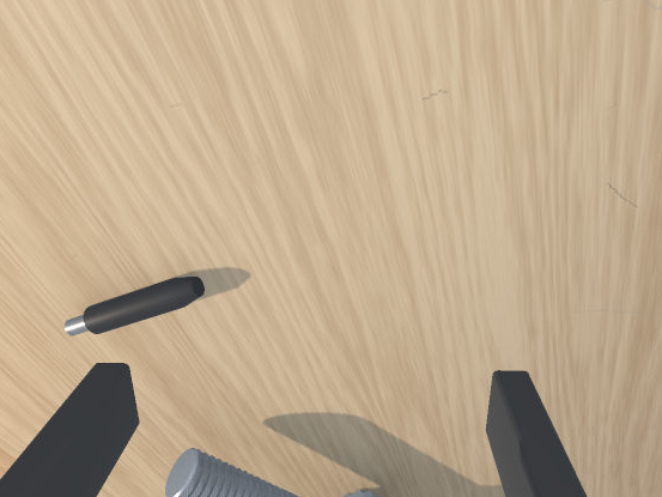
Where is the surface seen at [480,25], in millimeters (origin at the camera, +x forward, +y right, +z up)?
(113, 31, 46)

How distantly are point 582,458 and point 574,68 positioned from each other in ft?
0.56

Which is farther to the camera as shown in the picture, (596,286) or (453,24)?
(596,286)

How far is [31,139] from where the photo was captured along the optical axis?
14.0 centimetres

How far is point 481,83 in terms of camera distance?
121 millimetres

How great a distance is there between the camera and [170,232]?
157 millimetres

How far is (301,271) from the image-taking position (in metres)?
0.16

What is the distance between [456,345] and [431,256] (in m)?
0.04

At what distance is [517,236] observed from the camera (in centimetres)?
14.8

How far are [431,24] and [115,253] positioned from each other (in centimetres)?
10.9

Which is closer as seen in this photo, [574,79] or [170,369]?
[574,79]

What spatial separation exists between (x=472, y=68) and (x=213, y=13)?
0.06 meters

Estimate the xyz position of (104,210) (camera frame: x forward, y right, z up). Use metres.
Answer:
(0.153, -0.062, 0.010)

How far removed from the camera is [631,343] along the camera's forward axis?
0.17m

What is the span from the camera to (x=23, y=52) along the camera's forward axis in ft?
0.41

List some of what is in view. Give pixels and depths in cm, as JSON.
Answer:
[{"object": "plug", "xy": [137, 305], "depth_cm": 16.5}]

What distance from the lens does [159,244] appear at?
16.0 cm
